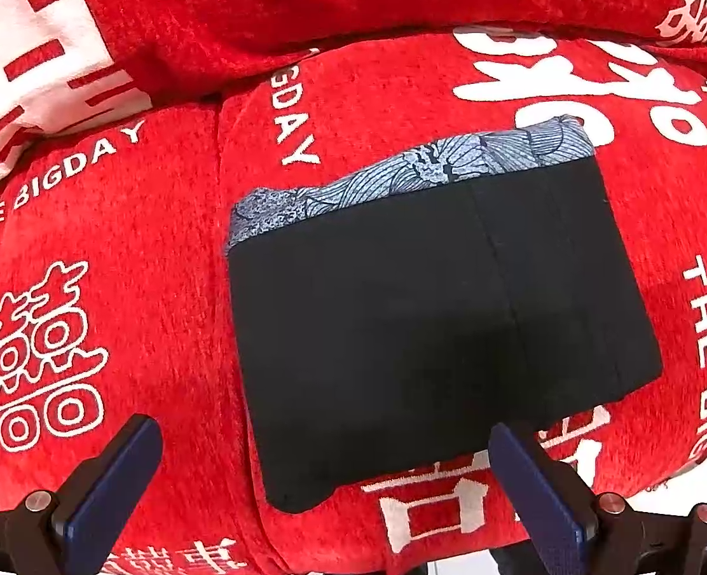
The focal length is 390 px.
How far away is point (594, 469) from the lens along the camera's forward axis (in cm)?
27.1

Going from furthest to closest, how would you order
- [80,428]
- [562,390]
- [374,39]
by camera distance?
[374,39] > [80,428] > [562,390]

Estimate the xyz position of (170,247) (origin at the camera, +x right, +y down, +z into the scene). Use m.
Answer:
(-0.170, -0.039, 0.336)

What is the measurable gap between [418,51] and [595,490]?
46.3 cm

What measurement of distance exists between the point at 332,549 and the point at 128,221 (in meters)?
0.364

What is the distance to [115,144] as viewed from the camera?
14.04 inches

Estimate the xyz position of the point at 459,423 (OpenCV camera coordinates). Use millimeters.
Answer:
(63, 78, 213)

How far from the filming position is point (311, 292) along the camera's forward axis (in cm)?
23.7

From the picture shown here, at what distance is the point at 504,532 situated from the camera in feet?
0.912

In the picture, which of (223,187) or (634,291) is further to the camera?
(223,187)

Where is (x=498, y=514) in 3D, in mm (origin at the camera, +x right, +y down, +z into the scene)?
(126, 188, 275)

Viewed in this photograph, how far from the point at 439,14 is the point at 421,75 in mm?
79

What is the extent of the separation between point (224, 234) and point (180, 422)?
0.174 m

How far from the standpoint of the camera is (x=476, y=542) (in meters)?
0.280

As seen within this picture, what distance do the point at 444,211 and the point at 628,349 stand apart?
0.153 meters

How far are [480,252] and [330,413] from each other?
0.131 metres

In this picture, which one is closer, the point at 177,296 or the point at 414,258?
the point at 414,258

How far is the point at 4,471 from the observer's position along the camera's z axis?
0.270 metres

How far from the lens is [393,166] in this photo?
24.2cm

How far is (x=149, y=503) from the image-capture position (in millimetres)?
282

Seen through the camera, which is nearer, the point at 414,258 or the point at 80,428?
the point at 414,258

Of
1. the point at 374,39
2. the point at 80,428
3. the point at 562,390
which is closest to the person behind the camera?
the point at 562,390

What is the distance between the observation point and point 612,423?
27.2cm
